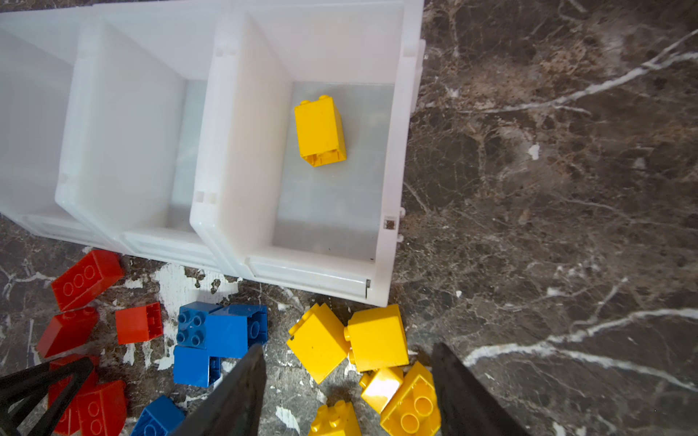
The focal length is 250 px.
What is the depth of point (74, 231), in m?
0.229
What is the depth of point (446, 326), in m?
0.198
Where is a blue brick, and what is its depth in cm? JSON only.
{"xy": [195, 312], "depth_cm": 22.4}
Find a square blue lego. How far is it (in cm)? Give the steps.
Location: (236, 326)
Edge pixels: (207, 331), (267, 331)
Size in the image = 267 - 207 = 60 px
True size: about 5.0 cm
Distance from the camera = focal length * true size / size in the image = 250 * 5.0 / 60 = 20.8 cm
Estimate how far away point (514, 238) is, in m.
0.190
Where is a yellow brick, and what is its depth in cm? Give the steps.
Location: (318, 344)
Edge pixels: (301, 319), (338, 364)
Size in the image = sqrt((338 - 301)^2 + (364 - 319)^2) = 58 px
True size: about 4.2 cm
Distance from the camera = focal length * true size / size in the image = 250 * 4.2 / 58 = 18.1 cm
